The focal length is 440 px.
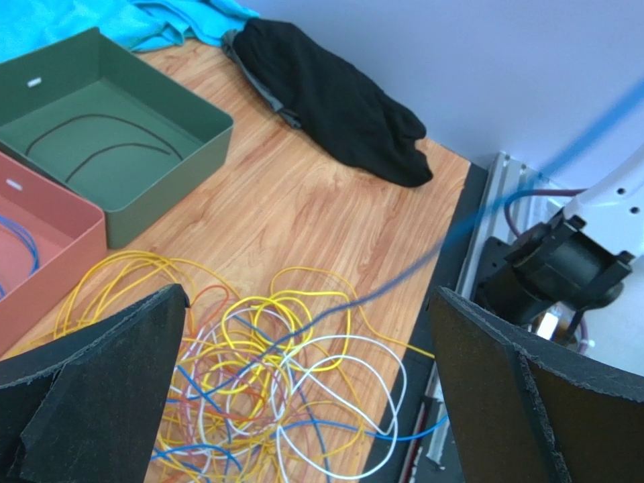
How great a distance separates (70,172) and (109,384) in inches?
16.04

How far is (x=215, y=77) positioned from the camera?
0.594 m

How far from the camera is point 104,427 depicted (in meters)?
0.090

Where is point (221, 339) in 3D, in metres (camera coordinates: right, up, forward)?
(-0.088, -0.085, 0.375)

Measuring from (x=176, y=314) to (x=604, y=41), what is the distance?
636 millimetres

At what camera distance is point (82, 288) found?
0.363m

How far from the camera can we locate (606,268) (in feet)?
1.226

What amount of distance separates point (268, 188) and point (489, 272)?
27.8 centimetres

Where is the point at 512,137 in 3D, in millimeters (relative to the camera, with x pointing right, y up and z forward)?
(291, 159, 673)

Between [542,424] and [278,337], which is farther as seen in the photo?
[278,337]

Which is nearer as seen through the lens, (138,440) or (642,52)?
(138,440)

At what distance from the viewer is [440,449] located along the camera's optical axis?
14.94 inches

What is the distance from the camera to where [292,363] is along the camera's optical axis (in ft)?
1.258

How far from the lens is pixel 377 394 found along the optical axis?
1.297 ft

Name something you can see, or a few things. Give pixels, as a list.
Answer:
- cables (271, 367)

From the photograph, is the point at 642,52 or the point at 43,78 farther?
the point at 642,52

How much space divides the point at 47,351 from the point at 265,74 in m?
0.536

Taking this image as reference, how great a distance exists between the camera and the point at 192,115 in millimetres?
490
